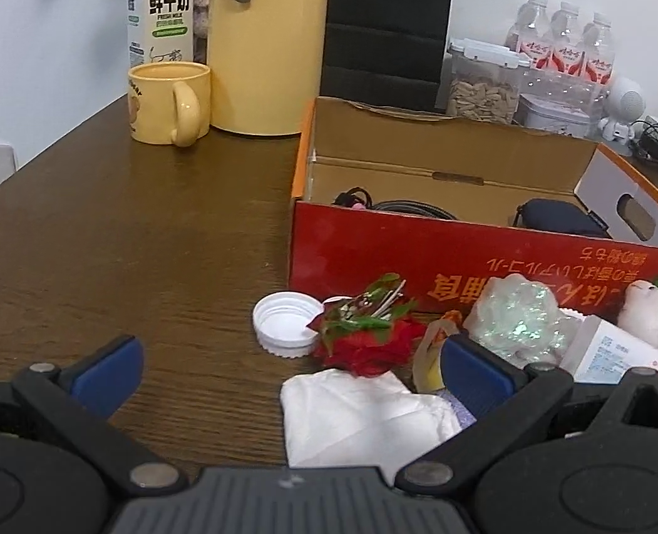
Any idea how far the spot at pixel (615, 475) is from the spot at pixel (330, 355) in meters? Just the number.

0.170

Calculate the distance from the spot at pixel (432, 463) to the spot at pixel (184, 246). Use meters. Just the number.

0.290

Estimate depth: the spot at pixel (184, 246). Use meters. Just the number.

0.327

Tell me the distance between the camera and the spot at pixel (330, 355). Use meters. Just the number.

0.219

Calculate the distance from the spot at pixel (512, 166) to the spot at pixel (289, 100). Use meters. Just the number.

0.257

